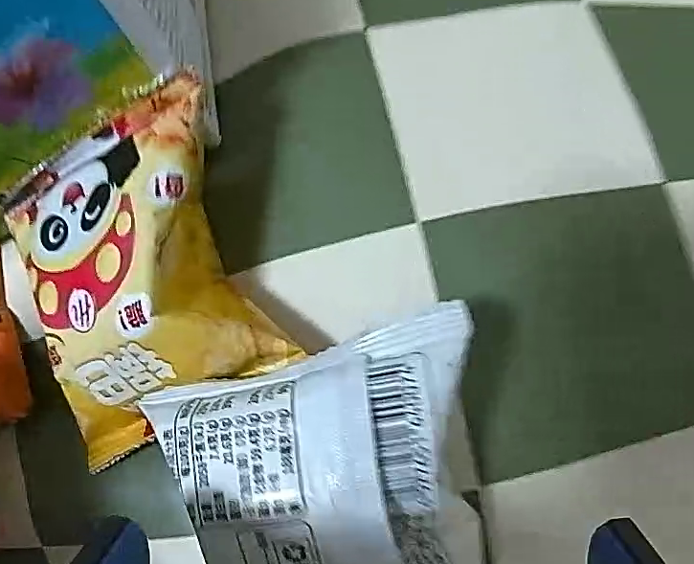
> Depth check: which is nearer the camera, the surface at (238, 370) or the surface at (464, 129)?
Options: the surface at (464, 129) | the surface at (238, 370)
the surface at (238, 370)
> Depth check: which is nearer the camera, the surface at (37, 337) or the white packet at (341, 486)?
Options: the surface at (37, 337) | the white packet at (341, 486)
the white packet at (341, 486)
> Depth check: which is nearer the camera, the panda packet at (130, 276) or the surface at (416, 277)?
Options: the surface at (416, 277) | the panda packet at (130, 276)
the panda packet at (130, 276)
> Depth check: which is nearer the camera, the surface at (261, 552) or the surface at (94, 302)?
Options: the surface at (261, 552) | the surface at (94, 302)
the surface at (261, 552)
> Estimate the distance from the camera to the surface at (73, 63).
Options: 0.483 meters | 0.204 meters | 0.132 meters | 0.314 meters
0.132 meters
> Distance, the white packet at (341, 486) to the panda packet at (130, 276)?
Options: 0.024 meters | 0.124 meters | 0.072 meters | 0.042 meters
0.072 meters
